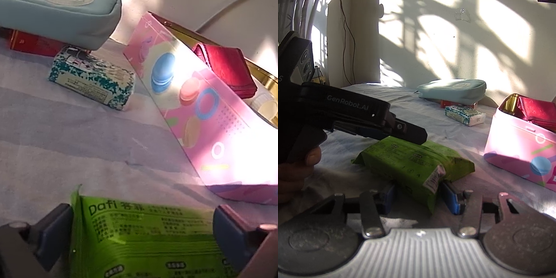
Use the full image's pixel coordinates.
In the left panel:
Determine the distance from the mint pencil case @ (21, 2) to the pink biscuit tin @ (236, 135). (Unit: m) 0.229 m
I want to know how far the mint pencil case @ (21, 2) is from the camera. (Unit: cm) 27.3 cm
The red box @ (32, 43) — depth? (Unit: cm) 29.9 cm
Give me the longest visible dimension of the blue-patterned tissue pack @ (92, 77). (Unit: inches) 3.0 in
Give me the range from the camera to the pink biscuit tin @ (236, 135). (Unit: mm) 239 mm
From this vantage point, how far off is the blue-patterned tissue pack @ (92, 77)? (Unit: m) 0.274 m
